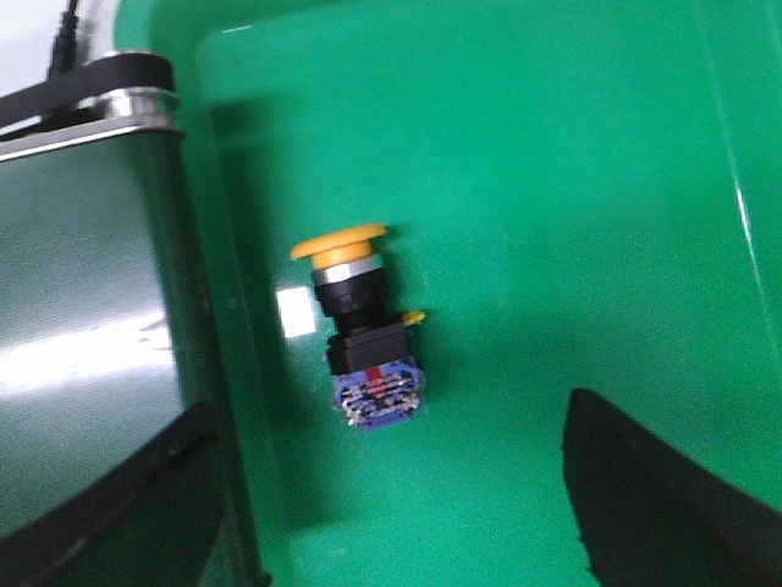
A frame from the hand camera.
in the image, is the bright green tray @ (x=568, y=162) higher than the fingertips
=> yes
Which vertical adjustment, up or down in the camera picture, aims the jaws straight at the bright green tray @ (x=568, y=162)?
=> up
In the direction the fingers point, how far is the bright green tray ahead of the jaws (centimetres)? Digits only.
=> 15.7
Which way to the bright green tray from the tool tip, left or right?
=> right
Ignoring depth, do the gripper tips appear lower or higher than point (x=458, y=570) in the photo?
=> higher
